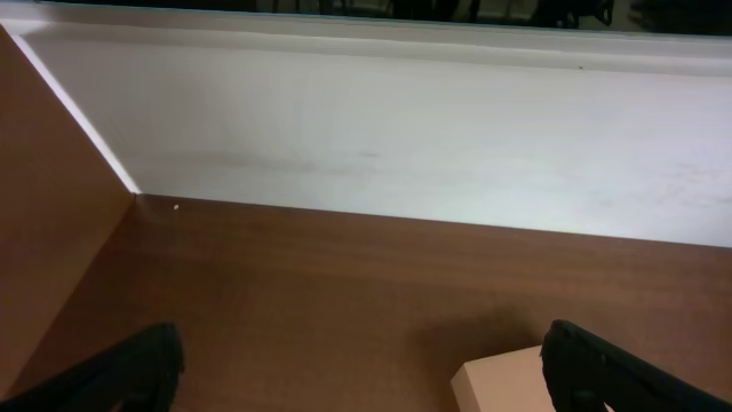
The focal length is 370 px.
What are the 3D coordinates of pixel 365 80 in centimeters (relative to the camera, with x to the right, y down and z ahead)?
(-0.4, -18.8, 55.2)

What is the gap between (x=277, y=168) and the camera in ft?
2.392

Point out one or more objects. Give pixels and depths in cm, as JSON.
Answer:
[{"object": "white wall", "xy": [389, 127], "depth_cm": 61.7}]

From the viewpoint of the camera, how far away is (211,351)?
617 millimetres

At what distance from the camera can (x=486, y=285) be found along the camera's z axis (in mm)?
698

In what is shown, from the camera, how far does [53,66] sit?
60.3cm

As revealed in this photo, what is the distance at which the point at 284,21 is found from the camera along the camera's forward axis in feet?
1.648

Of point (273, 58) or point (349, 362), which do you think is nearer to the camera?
point (273, 58)

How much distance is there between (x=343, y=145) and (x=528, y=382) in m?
0.460

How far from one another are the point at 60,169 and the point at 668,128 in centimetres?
101.4

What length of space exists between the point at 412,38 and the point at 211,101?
1.135 ft

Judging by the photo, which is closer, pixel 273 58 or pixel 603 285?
pixel 273 58

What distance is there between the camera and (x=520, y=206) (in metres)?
0.731

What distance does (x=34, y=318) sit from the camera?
61.6 centimetres

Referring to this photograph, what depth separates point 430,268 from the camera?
721 mm

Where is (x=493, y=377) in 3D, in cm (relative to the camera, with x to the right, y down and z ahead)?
(16.8, 22.7, 49.2)

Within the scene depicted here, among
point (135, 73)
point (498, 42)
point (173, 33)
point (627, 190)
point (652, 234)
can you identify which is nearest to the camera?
point (498, 42)

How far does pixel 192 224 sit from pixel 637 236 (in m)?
0.931
